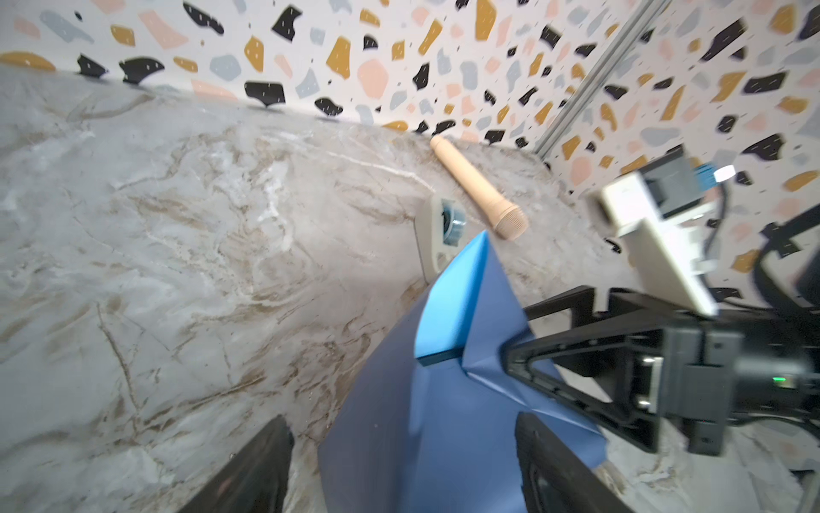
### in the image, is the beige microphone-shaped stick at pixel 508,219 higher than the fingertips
yes

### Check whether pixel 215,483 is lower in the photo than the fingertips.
yes

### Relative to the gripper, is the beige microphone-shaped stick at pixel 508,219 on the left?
no

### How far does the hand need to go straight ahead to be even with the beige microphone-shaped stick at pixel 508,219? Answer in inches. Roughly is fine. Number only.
15

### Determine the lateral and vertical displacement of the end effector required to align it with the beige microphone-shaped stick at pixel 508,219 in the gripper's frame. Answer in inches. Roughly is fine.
7 to the right / 2 down

